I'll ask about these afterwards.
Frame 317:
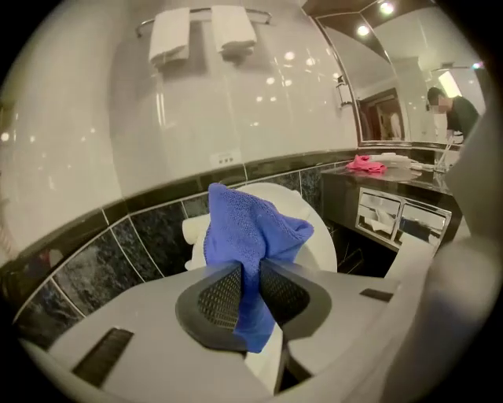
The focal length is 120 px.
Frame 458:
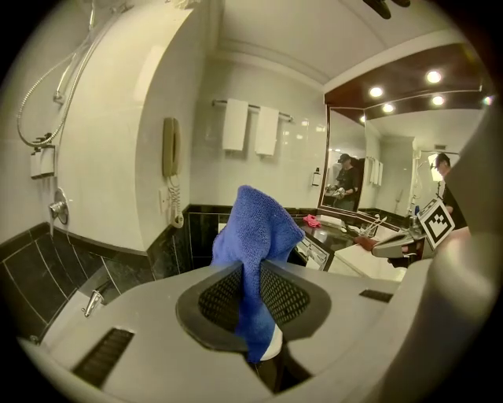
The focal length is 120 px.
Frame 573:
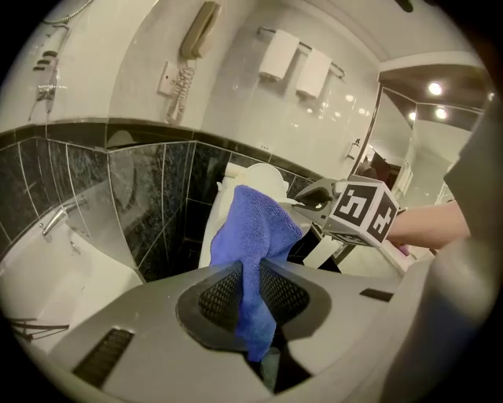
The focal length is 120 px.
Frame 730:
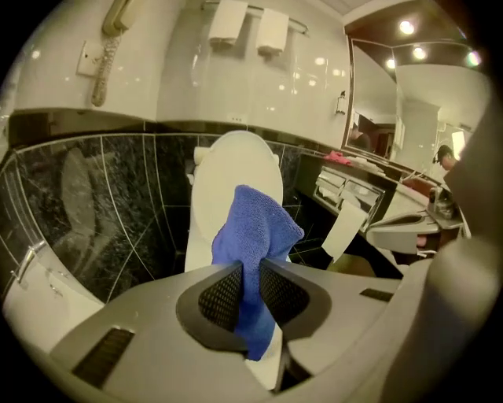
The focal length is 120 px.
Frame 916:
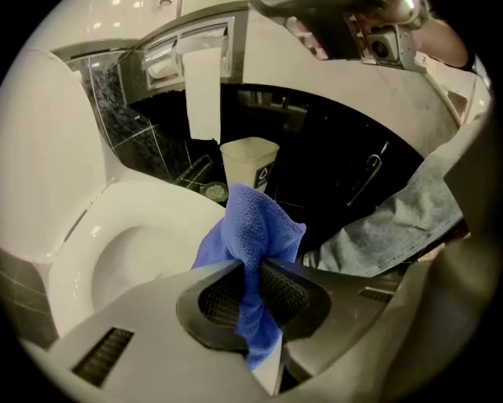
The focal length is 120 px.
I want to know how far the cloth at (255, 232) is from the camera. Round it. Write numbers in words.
ten centimetres

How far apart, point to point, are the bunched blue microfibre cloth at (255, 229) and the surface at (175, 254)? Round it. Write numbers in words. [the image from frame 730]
ninety-five centimetres

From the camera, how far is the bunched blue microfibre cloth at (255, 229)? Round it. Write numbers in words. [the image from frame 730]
ten centimetres

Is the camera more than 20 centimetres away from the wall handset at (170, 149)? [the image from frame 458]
yep

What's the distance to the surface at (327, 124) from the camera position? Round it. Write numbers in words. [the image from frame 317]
forty-four centimetres

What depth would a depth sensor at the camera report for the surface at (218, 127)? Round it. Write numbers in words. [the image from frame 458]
seventy-five centimetres

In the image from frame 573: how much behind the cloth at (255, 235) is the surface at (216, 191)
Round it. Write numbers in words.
seventy centimetres

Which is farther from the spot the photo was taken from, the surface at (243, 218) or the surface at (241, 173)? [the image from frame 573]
the surface at (241, 173)

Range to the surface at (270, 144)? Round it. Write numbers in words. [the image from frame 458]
seventy-six centimetres

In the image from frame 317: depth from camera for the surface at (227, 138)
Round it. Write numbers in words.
thirty-six centimetres

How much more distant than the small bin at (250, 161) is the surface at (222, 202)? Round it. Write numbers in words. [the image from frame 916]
twenty-four centimetres

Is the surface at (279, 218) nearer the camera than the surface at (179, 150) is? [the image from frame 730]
yep

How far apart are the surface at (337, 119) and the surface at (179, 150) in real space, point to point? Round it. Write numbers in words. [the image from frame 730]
ninety-nine centimetres

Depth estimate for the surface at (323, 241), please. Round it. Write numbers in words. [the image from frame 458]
sixty-five centimetres

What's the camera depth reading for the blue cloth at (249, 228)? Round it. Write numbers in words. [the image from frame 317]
ten centimetres

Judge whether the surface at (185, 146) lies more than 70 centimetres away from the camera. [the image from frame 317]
nope

